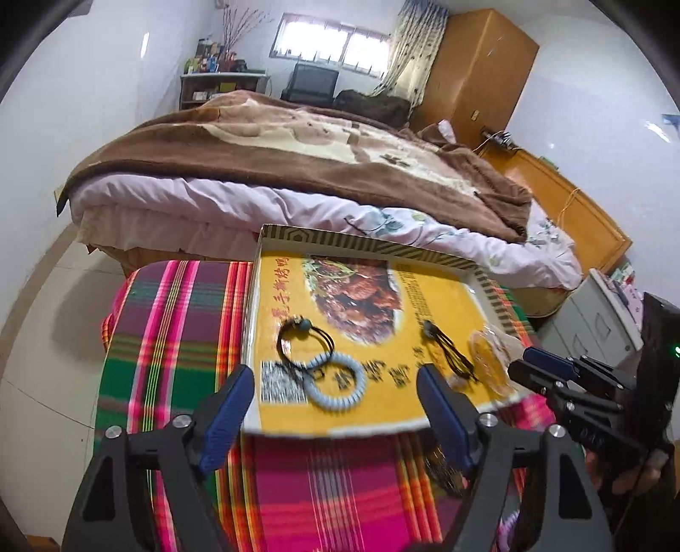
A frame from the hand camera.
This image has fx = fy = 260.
Compute the norm of the vector from point column 341, row 455 to point column 522, row 139. [cm]
Answer: approx 236.5 cm
Which is the more faraway one, point column 510, row 348 or point column 296, row 85?
Answer: The farther one is point column 296, row 85.
point column 522, row 139 further from lens than point column 439, row 215
True or false?
Answer: true
